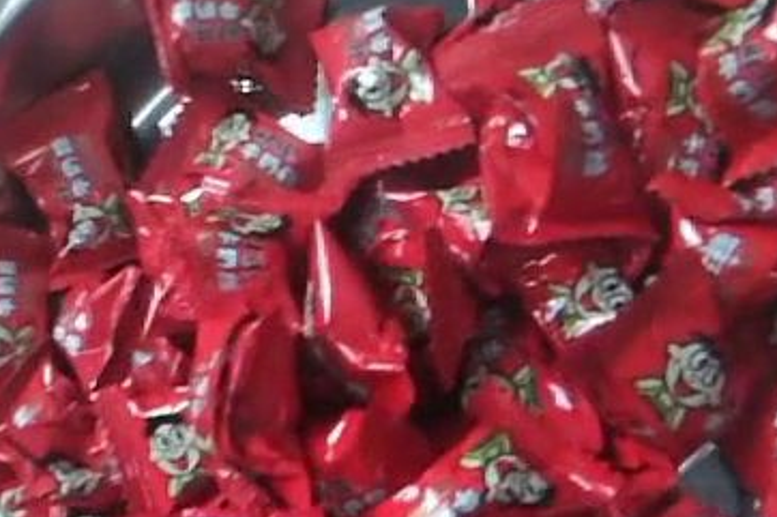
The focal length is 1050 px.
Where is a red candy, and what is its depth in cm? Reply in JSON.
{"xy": [224, 35], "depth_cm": 21.7}
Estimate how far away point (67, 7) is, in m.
0.221
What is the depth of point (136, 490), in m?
0.209
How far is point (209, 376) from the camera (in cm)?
18.3
